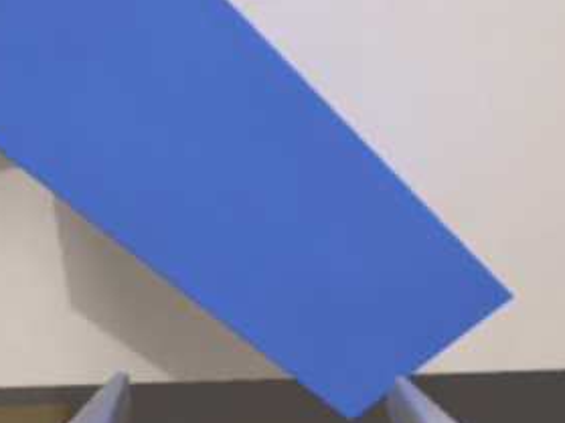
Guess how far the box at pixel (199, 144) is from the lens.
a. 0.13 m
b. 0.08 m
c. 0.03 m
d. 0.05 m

a

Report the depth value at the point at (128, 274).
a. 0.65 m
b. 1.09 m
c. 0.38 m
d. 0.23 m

d

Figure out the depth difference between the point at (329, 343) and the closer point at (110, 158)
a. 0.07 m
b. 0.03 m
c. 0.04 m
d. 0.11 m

b

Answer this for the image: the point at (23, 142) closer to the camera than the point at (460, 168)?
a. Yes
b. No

a

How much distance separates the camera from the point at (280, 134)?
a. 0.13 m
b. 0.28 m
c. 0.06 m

a

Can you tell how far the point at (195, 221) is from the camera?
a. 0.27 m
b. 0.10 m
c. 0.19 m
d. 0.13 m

d

